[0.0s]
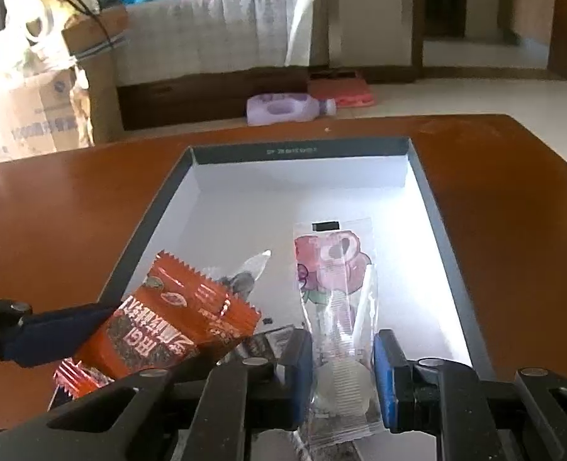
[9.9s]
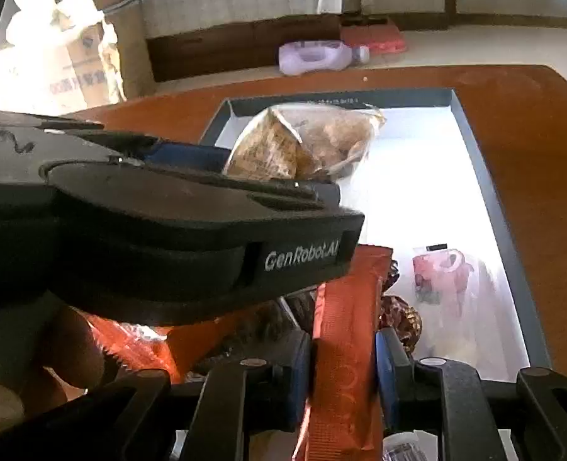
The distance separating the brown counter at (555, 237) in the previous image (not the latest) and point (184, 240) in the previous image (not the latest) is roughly 0.246 m.
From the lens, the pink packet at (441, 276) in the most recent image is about 0.210 m away.
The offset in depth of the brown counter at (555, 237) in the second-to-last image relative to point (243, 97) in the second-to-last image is -1.479 m.
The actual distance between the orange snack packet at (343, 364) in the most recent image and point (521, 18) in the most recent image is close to 2.572 m.
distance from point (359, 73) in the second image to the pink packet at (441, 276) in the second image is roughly 0.288 m
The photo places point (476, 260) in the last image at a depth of 0.219 m.
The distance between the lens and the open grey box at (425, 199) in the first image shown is 0.275 m.
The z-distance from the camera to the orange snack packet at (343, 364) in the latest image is 0.121 m.
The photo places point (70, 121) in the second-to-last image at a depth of 1.376 m.
